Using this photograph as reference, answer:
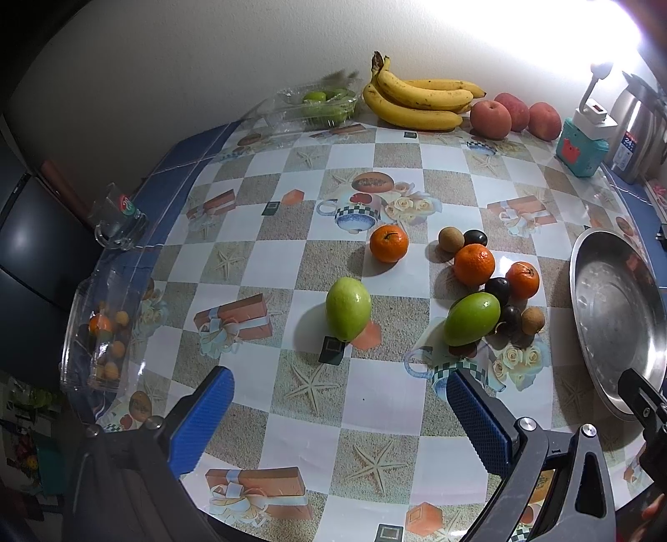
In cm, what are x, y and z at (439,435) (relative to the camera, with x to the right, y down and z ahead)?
(8.4, 11.7, 17.6)

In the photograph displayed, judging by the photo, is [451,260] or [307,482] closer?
[307,482]

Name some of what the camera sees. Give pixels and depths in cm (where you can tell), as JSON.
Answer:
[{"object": "teal box", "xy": [584, 148]}, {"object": "glass mug", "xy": [117, 219]}, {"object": "brown longan", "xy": [532, 320], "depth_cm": 18.0}, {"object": "clear plastic box", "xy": [96, 334]}, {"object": "lone green fruit", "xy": [348, 309], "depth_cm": 20.2}, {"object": "tabletop", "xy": [375, 400], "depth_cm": 19.8}]

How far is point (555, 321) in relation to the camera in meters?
0.191

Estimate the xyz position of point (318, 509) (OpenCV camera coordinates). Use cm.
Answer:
(-1.7, 18.6, 16.2)

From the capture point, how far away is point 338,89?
0.386 metres

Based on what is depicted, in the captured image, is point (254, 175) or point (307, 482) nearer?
point (307, 482)

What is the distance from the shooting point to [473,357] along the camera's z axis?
0.646 ft

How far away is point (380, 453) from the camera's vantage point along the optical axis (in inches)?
7.02

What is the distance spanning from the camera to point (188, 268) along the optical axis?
30.1 cm

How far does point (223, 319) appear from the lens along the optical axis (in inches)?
10.13

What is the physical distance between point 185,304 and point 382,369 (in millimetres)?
241

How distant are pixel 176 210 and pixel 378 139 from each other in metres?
0.359

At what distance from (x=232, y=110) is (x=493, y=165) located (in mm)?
578

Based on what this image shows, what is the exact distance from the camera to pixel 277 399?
212 millimetres

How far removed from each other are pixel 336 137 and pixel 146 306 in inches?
15.31

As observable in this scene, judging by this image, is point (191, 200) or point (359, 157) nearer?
point (359, 157)

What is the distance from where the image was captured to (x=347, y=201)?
294mm
